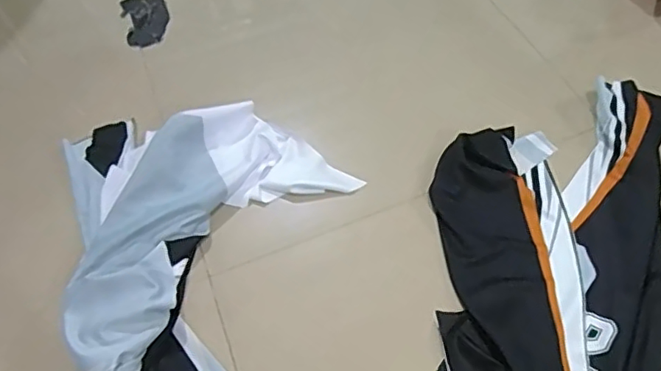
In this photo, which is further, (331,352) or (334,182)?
(334,182)

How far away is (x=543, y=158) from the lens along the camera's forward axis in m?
0.780

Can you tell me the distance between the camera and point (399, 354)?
652mm

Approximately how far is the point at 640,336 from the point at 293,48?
195.3 cm

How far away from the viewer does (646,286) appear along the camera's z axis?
0.647m

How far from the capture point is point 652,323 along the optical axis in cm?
61.7

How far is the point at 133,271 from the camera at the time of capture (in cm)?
69.0

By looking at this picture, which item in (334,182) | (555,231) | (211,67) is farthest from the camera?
(211,67)

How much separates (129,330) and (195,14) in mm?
1657

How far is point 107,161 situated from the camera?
88.6 centimetres

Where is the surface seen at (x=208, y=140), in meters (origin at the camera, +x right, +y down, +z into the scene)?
(-0.172, -0.063, 0.822)

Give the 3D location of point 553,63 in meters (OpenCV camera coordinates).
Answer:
(0.355, -0.193, 0.885)

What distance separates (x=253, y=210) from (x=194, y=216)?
0.260 ft

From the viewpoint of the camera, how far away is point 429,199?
0.757m

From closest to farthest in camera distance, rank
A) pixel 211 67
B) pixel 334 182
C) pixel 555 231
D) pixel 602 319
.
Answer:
pixel 602 319
pixel 555 231
pixel 334 182
pixel 211 67

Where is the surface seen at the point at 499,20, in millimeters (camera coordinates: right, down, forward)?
(284, -276, 940)

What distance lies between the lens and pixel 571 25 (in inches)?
36.53

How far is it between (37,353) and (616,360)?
2.184ft

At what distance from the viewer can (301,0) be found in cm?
223.7

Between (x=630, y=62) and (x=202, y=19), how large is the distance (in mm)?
1619

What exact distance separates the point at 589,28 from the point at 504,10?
14.2cm

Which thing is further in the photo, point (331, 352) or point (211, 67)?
point (211, 67)
